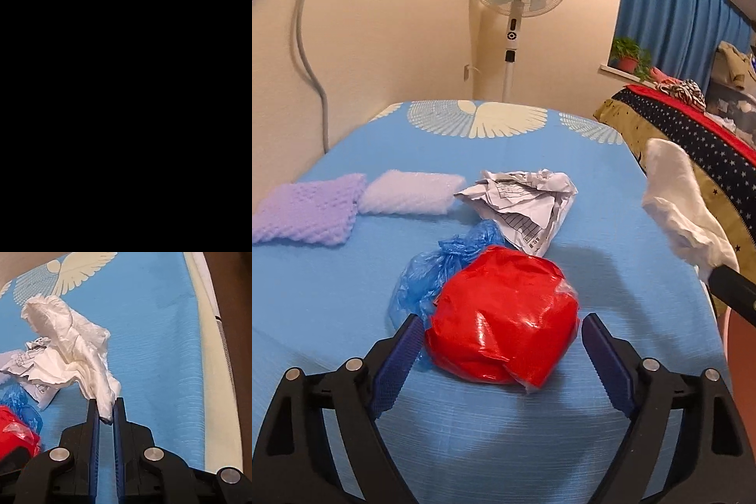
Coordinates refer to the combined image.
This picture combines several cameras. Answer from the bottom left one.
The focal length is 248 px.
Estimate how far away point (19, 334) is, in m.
0.369
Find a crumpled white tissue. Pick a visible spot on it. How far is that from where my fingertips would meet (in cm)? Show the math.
Where the fingertips would meet: pixel (107, 415), depth ~ 12.9 cm
Crumpled white tissue: pixel (73, 336), depth ~ 13.6 cm
Ahead = object depth - fingertip depth = 13.6 - 12.9 = 0.7 cm
Right of the fingertips ~ -1.8 cm
Down from the fingertips ~ -4.3 cm
Straight-line distance = sqrt(ahead**2 + right**2 + down**2) = sqrt(0.7**2 + (-1.8)**2 + (-4.3)**2) = 4.7 cm
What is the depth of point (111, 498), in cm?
13.7
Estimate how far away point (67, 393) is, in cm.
23.0
